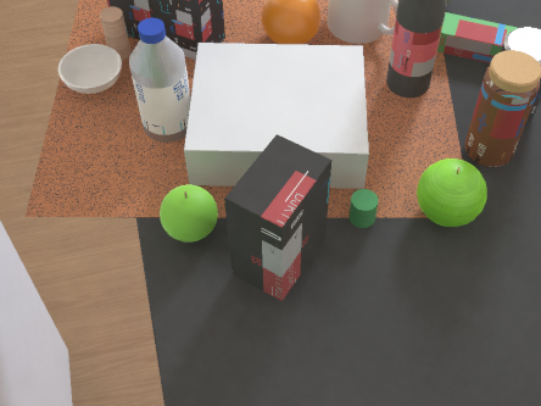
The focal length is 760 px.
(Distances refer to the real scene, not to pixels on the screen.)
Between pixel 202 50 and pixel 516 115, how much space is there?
0.40m

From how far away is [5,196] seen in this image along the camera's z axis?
2117mm

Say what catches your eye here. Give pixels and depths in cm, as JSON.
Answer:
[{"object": "jar", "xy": [502, 107], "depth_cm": 86.6}, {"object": "cylinder", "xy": [363, 207], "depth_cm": 87.9}, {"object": "box", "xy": [278, 216], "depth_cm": 73.7}, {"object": "mug", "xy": [361, 5], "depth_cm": 103.7}]

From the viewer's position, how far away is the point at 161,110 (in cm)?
93.8

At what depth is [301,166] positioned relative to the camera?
773 millimetres

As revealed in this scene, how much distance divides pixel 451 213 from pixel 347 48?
27.2 cm

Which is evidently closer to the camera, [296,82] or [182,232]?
[182,232]

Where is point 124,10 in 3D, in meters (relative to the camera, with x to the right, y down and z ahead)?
(-0.203, -0.269, 1.065)

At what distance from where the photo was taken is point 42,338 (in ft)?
5.16

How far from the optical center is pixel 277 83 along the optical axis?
952 millimetres

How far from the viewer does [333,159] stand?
2.933 feet

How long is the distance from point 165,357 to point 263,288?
5.13 inches

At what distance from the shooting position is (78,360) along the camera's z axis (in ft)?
6.00

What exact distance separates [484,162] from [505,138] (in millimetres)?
52

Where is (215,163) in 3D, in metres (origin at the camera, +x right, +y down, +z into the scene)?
(-0.066, -0.047, 0.909)

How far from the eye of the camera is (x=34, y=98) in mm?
2335
